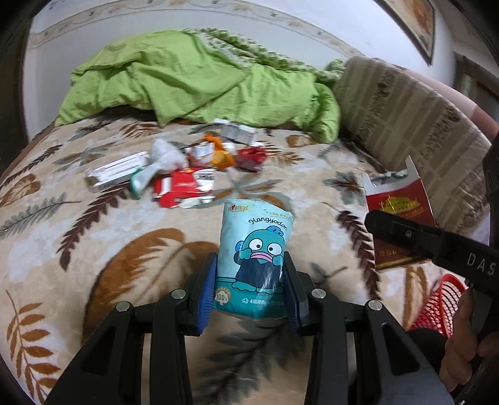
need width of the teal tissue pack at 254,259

3.7 cm

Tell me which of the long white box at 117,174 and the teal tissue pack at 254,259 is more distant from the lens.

The long white box

